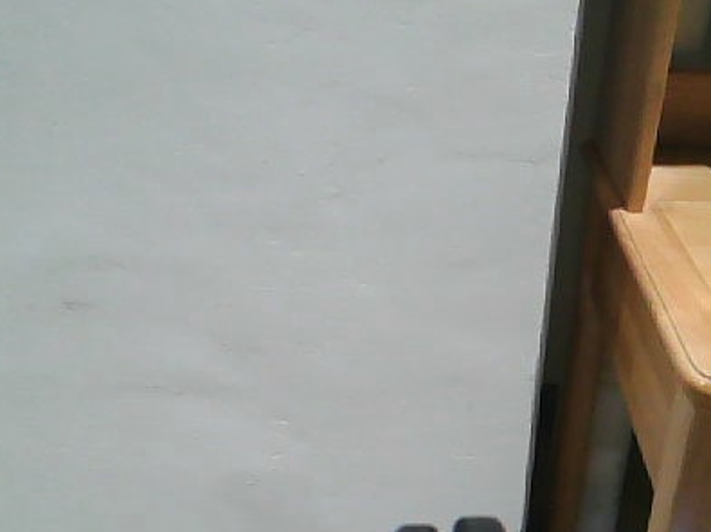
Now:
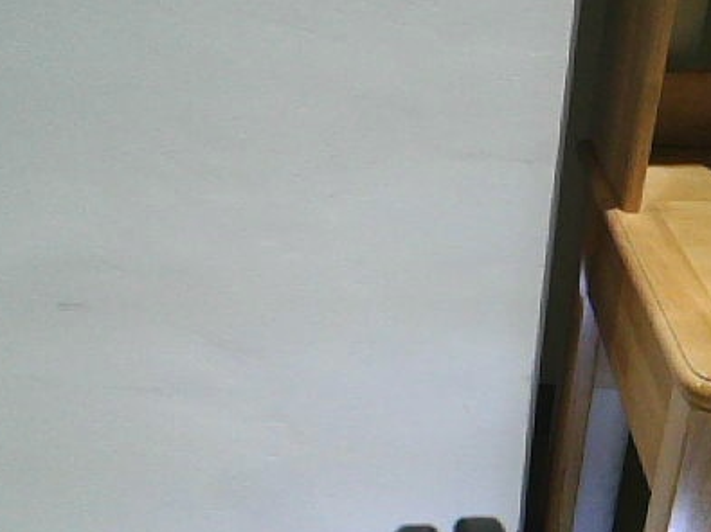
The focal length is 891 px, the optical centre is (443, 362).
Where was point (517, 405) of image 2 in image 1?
[520, 404]
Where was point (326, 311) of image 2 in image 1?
[330, 311]
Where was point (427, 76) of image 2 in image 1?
[431, 76]
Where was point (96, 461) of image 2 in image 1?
[100, 459]
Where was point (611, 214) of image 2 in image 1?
[614, 214]
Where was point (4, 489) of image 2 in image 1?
[9, 488]
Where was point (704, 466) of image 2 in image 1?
[708, 465]
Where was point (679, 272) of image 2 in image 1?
[683, 272]
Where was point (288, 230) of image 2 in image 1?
[293, 230]
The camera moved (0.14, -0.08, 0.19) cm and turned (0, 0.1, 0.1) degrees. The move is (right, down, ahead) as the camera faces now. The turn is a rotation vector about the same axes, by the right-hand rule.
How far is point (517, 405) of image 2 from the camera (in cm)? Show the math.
In image 1: (520, 404)
Lens distortion: small
Without the rotation = (520, 404) rotated by (0, -0.1, -0.1) degrees = (519, 404)
Parallax in x = 519 − 517 = 2 px, too small to triangulate
Estimated depth ≈ 91.0 cm
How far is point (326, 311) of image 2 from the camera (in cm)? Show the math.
In image 1: (330, 311)
Lens distortion: small
Without the rotation = (330, 311) rotated by (0, -0.1, -0.1) degrees = (328, 311)
Parallax in x = 328 − 326 = 2 px, too small to triangulate
Estimated depth ≈ 85.5 cm
